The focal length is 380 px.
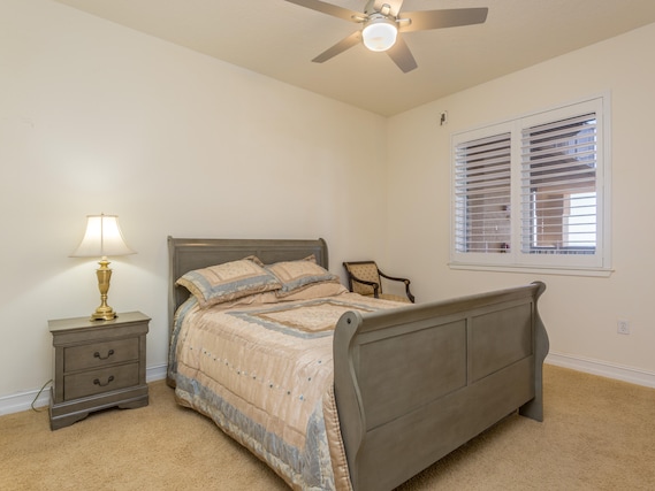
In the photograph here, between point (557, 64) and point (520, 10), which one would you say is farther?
point (557, 64)

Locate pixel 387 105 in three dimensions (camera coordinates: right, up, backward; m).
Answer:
(0.75, 1.76, -4.71)

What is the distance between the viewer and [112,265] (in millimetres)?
3050

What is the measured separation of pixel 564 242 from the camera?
3443 millimetres

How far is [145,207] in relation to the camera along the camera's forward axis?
322cm

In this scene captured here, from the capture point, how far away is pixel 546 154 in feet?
11.7

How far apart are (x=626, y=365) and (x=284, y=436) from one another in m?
3.05

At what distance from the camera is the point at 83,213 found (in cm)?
293

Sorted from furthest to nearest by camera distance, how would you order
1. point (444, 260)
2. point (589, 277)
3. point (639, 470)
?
1. point (444, 260)
2. point (589, 277)
3. point (639, 470)

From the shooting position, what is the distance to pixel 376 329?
1.51 m

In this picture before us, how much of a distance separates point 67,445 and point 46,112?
2247mm

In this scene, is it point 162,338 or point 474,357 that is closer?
point 474,357

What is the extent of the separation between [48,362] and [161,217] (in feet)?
4.38

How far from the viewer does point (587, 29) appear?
3022 millimetres

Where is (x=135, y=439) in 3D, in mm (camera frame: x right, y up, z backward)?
(-1130, -1146, -2269)

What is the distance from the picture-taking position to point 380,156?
16.7 feet

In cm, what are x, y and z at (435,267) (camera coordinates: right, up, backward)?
(132, -27, -455)

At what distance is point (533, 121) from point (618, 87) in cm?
70

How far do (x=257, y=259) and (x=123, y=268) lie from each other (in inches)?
42.3

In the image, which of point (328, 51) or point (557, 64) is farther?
point (557, 64)

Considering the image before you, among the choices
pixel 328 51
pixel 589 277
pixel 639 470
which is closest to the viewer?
pixel 639 470

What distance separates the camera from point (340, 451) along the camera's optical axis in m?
1.45

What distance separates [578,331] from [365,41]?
309 centimetres
